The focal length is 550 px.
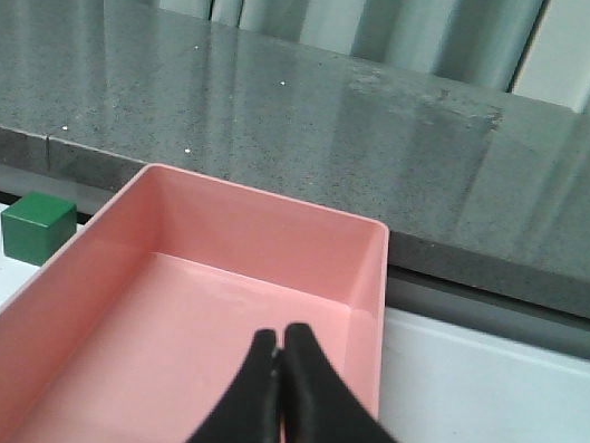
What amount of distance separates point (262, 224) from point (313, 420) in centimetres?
45.7

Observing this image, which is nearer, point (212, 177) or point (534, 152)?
point (212, 177)

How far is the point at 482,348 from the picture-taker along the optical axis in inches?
22.08

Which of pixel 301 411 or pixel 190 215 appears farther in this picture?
pixel 190 215

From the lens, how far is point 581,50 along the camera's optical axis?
1019 millimetres

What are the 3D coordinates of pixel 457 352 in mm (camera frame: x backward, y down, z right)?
(-548, 128, 160)

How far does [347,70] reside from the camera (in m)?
0.992

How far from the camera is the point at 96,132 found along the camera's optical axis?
578 millimetres

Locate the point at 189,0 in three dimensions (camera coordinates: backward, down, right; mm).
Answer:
(-1098, -442, -212)

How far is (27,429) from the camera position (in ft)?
1.228

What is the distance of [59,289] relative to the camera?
1.293 feet

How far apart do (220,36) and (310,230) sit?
62.1 cm

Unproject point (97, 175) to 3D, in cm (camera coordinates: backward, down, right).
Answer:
(-55.7, -4.7, -20.2)

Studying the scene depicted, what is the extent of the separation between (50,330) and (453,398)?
0.340 m

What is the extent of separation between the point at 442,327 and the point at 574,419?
138 mm

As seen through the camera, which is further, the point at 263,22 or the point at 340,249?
the point at 263,22

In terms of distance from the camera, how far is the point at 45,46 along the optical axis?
30.26 inches

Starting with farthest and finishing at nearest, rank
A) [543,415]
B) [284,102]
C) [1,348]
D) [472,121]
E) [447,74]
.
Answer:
[447,74] > [472,121] > [284,102] > [543,415] > [1,348]

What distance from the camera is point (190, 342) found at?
0.474 m

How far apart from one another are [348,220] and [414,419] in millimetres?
181

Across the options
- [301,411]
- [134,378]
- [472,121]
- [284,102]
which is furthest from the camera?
[472,121]

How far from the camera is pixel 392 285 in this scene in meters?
0.573

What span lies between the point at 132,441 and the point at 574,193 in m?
0.599
